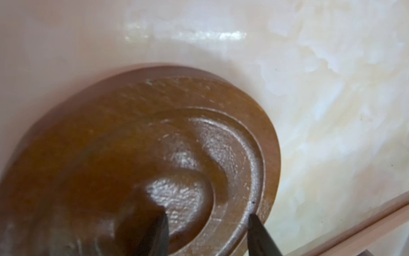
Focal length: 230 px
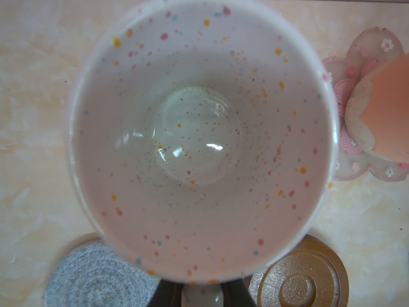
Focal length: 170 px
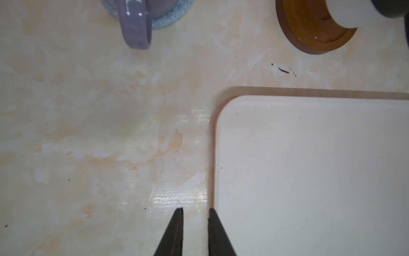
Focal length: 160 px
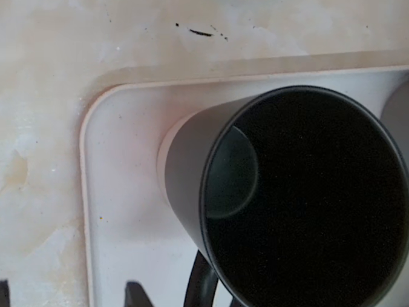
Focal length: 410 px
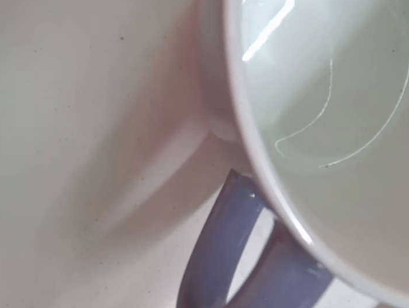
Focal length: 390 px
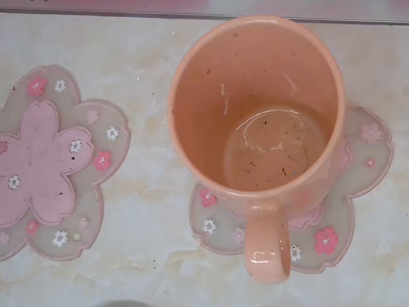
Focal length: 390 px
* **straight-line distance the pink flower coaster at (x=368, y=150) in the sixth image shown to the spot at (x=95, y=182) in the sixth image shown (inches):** 8.2
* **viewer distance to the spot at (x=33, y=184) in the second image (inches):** 6.1
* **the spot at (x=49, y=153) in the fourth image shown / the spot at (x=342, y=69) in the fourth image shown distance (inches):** 7.7
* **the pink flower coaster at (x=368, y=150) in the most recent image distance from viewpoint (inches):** 10.3
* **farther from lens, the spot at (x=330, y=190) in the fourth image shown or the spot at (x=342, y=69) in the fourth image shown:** spot at (x=342, y=69) in the fourth image shown
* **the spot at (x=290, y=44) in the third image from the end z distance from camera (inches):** 11.9
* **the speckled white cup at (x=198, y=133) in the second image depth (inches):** 5.3
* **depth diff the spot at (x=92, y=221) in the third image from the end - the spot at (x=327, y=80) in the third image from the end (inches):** -1.8
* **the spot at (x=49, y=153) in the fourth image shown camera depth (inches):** 9.9
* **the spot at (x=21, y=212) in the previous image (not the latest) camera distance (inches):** 5.4
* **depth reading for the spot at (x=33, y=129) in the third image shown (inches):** 5.5
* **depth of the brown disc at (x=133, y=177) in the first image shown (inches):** 3.2
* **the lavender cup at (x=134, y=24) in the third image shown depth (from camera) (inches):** 3.5
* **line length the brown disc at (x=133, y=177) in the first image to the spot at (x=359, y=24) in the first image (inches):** 4.9
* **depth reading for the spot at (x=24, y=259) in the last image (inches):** 12.5
